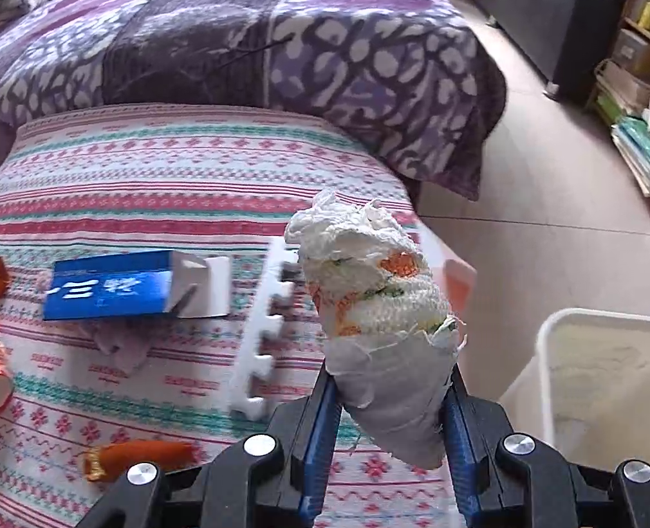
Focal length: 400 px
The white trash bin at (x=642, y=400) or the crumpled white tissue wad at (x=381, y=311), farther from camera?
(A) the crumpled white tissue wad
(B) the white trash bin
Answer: B
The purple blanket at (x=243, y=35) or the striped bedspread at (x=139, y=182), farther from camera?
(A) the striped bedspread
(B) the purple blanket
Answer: B
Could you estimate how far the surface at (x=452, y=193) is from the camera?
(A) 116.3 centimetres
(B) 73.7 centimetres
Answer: B
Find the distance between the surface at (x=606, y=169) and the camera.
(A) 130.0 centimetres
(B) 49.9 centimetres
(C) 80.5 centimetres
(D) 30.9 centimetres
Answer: C
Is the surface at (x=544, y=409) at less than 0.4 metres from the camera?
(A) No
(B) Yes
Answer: B
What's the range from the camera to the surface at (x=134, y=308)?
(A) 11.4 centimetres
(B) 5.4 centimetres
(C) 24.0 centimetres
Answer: C
